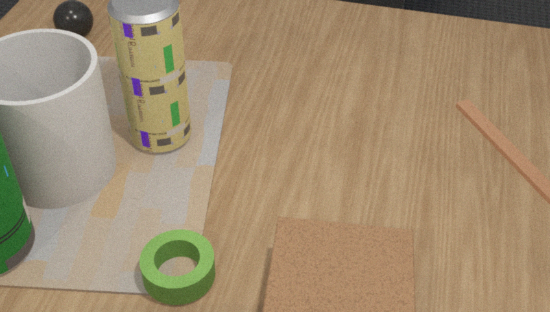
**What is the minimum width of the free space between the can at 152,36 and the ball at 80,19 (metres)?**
0.144

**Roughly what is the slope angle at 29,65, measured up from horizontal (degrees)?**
90

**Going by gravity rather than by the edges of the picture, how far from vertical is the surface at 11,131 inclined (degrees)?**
0

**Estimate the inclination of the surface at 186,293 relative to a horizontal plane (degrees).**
90

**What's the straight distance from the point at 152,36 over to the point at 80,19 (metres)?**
0.219

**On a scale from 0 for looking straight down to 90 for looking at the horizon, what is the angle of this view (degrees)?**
47

